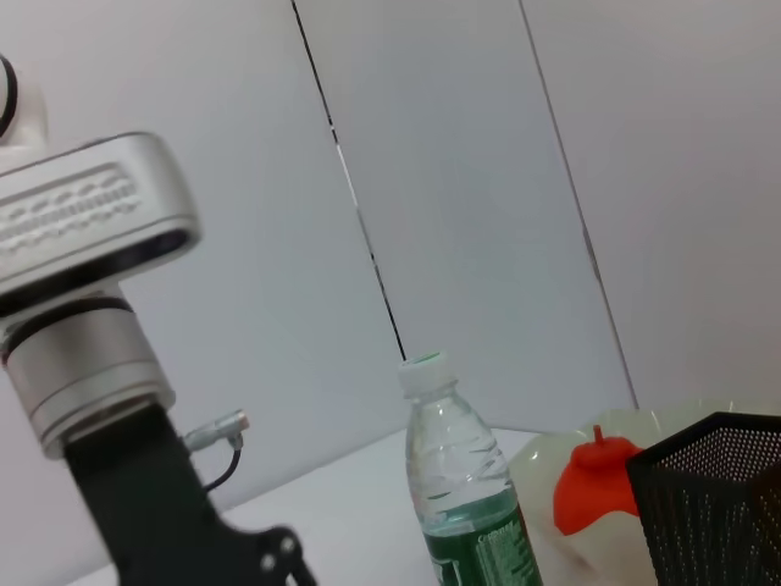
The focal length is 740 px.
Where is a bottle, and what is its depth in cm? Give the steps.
Location: (471, 514)
Endpoints: (410, 491), (506, 463)
Size in the image = √((506 - 410)² + (491 - 463)²) = 100 px
Physical size ≈ 5.8 cm
Distance from the camera = focal length · physical size / size in the image = 740 · 5.8 / 100 = 42.9 cm
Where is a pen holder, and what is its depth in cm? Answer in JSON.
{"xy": [721, 501], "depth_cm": 31.8}
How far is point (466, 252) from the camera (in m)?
0.832
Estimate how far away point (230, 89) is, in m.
0.940
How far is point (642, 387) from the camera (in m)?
0.668
